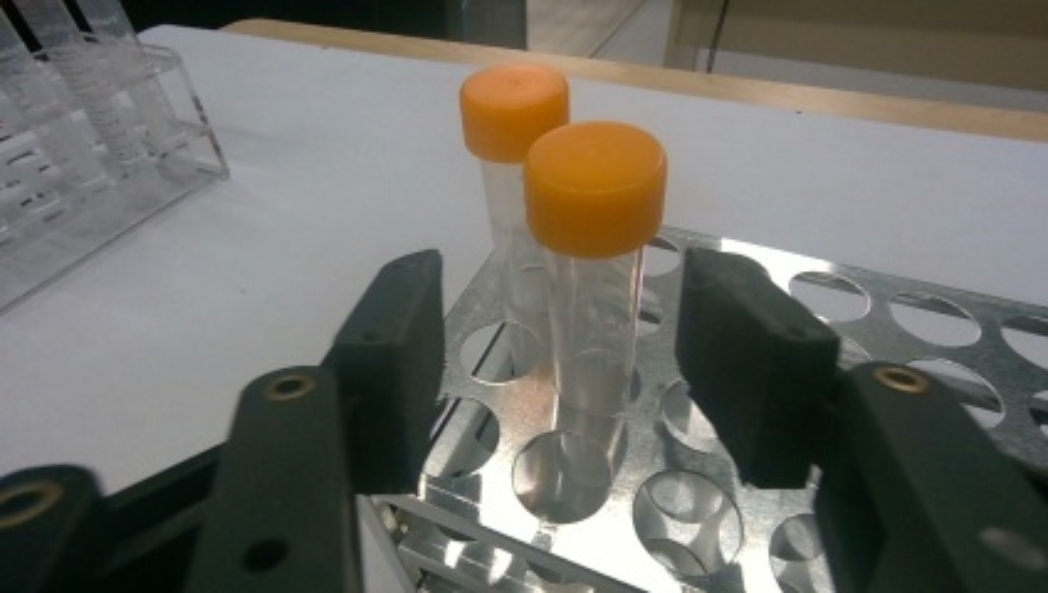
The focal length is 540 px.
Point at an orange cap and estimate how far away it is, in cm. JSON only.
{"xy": [515, 92], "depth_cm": 9.7}
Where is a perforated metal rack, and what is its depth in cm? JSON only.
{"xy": [569, 500], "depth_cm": 9.8}
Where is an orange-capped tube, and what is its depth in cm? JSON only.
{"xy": [594, 166], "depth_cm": 7.5}
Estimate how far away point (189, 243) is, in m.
0.277
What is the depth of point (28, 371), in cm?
21.7
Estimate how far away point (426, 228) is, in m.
0.282
